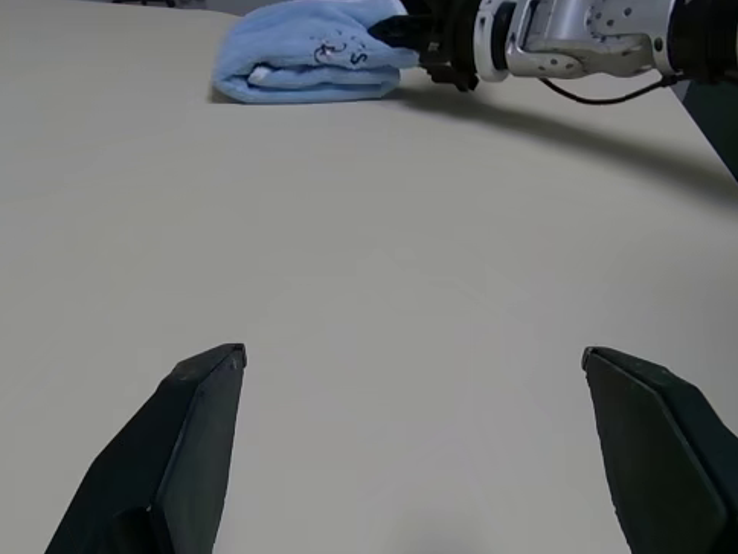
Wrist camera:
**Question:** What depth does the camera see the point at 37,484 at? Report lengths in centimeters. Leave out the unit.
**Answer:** 18.9

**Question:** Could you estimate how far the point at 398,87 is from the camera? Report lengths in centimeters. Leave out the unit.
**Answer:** 54.8

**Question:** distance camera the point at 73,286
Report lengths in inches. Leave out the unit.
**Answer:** 10.9

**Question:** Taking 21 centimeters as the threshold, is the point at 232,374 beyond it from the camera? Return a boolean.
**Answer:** false

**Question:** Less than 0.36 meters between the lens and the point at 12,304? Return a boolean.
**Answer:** true

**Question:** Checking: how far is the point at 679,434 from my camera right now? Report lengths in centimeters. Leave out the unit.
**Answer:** 8.4

